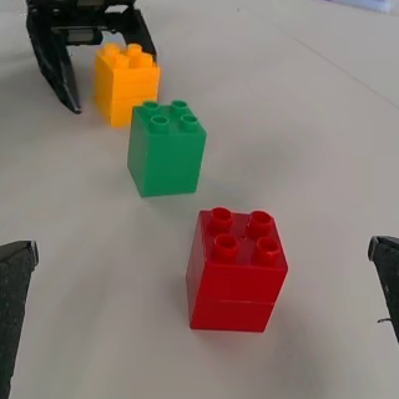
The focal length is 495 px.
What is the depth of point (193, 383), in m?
0.17
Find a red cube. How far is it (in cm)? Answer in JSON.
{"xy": [237, 269], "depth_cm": 17.7}
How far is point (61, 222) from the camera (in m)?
0.23
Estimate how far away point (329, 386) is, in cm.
18.1
